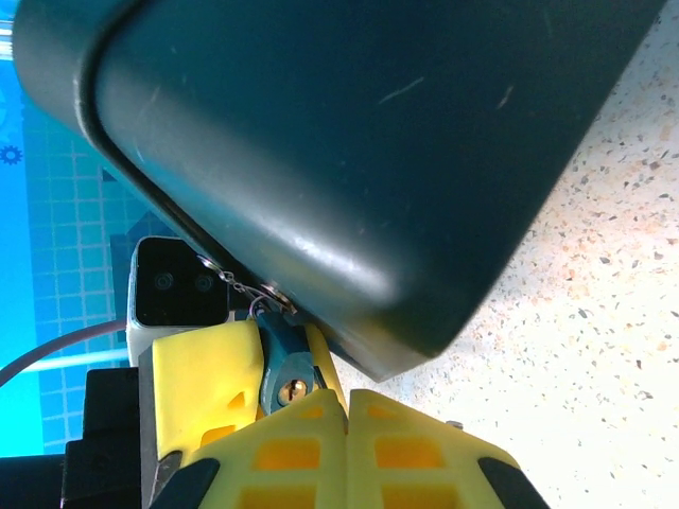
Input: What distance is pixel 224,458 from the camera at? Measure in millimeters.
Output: 64
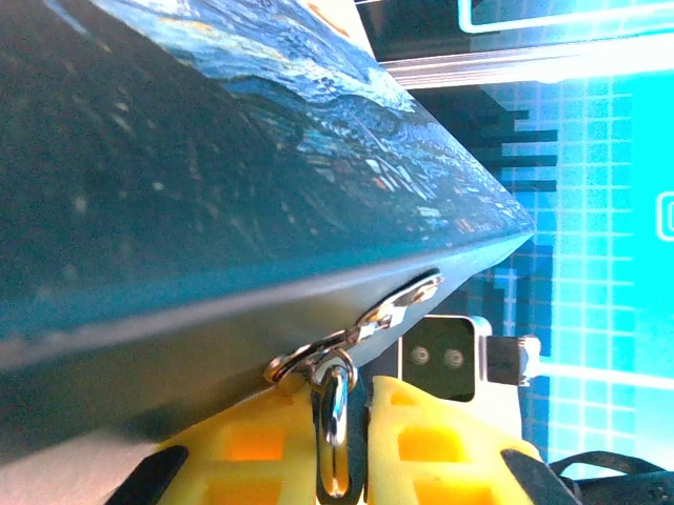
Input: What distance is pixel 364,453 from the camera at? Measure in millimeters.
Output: 61
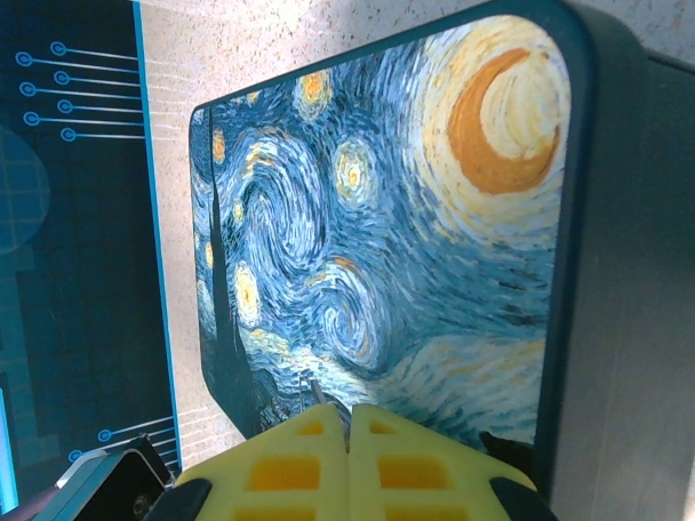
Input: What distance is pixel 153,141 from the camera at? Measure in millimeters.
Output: 571
